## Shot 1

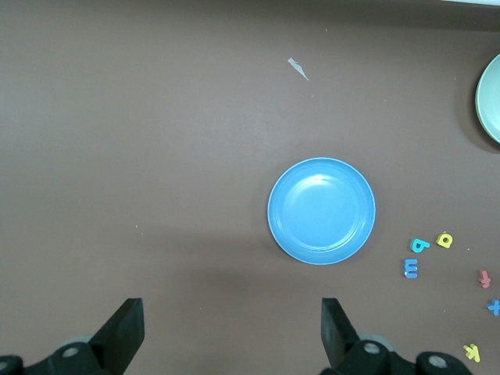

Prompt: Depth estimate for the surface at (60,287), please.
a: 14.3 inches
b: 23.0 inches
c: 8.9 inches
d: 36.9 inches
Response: b

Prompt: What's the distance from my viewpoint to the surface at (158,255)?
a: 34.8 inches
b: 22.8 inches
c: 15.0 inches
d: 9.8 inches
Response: b

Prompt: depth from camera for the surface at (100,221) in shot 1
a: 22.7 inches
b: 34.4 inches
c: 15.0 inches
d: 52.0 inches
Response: a

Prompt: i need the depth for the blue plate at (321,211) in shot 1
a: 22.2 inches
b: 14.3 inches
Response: a

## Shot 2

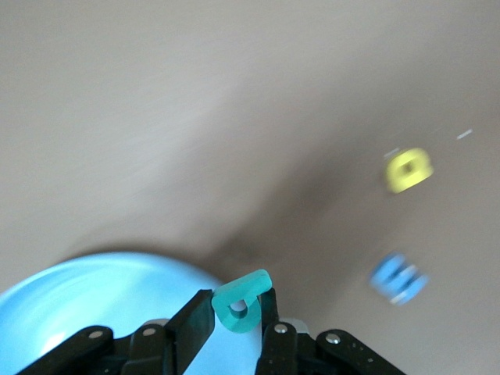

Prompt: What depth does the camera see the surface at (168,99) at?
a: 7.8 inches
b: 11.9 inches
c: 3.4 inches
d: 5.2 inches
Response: a

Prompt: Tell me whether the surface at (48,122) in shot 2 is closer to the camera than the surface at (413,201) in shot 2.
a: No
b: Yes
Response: b

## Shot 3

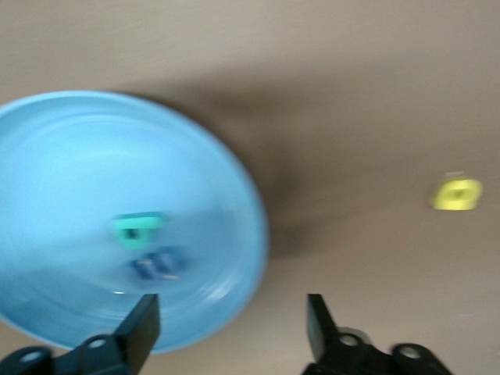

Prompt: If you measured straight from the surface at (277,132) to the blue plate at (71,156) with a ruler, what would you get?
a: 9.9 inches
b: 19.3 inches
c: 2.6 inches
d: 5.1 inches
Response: d

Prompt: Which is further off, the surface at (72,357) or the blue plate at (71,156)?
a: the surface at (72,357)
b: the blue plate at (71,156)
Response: b

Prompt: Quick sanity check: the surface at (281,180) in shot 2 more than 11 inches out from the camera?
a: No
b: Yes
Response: a

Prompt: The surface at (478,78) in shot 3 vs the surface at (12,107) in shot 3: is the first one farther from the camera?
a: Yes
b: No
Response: a

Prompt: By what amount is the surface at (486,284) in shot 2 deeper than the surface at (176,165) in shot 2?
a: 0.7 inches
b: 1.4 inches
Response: b

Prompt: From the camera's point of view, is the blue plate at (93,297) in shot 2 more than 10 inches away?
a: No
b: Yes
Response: a

